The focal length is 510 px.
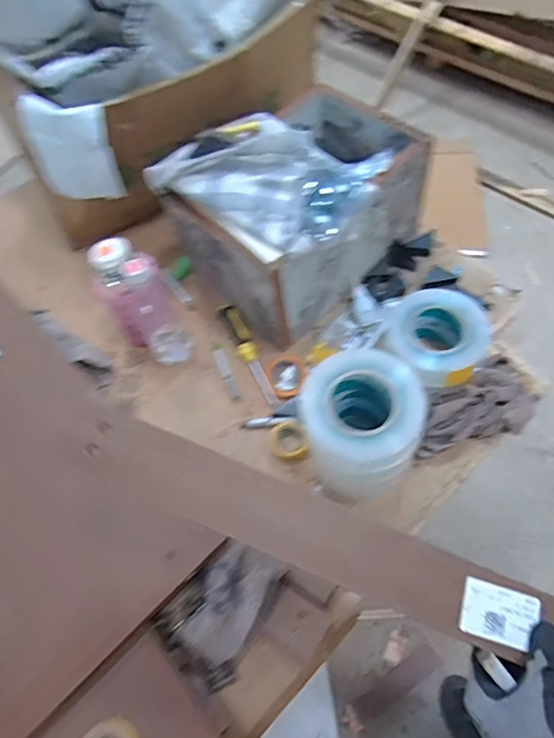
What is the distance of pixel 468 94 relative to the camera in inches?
72.62

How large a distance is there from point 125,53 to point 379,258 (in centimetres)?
48.4

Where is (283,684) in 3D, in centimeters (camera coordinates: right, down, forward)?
(0.8, 37.7, 60.5)

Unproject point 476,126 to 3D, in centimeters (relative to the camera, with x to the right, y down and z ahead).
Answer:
(74.4, -90.4, 188.7)

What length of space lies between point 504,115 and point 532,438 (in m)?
1.205

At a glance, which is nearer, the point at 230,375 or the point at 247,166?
the point at 247,166

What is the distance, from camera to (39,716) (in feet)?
1.829

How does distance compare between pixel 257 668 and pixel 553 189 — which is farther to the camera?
pixel 553 189

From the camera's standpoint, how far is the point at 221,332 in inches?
33.50

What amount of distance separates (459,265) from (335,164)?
1.025 ft

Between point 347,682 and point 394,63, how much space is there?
1.932 metres

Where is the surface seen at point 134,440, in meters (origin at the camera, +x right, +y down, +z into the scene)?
(-0.123, 0.062, 0.438)

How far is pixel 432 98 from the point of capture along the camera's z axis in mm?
1942

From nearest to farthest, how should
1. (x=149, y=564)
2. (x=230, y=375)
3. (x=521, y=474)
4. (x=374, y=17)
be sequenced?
(x=149, y=564) → (x=230, y=375) → (x=521, y=474) → (x=374, y=17)

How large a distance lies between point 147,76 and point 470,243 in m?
1.198

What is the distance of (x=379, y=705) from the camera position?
1076mm

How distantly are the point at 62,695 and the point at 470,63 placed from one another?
2.074 metres

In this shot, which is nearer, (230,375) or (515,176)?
(230,375)

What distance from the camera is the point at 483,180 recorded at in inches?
66.68

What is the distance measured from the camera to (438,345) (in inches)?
31.10

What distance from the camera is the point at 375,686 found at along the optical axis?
108.5 centimetres

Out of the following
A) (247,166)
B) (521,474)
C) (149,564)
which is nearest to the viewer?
(149,564)

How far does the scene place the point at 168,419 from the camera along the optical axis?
79.0 cm
